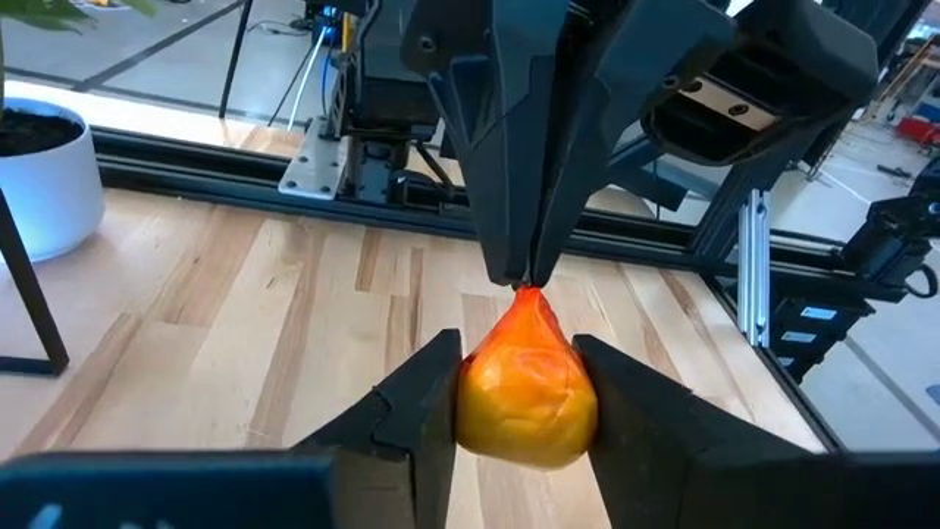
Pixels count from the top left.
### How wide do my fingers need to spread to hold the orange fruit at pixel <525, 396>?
about 2.4 cm

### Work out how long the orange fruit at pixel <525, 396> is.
about 3.5 cm

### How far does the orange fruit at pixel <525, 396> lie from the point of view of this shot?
about 8.3 cm

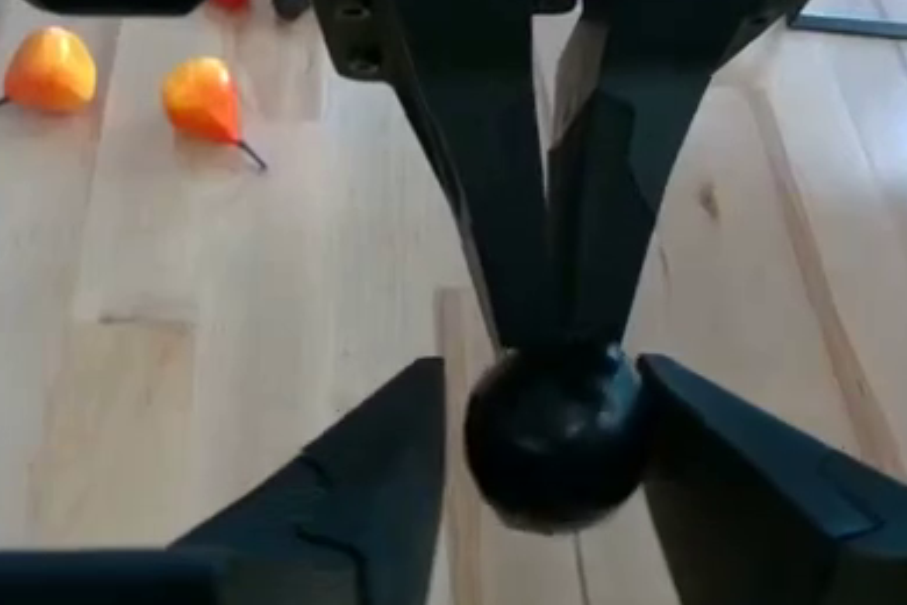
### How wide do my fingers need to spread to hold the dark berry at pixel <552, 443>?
about 2.4 cm

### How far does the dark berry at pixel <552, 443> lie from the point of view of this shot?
about 9.3 cm

